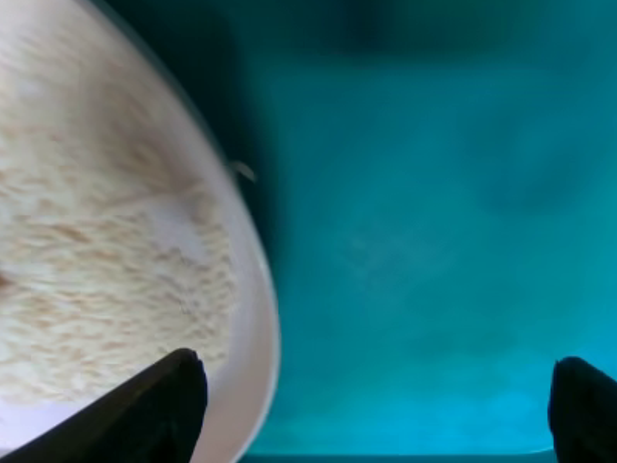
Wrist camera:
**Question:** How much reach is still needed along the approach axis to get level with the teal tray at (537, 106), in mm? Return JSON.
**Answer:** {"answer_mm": 29}

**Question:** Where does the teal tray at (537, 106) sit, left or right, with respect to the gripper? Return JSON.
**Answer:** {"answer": "right"}

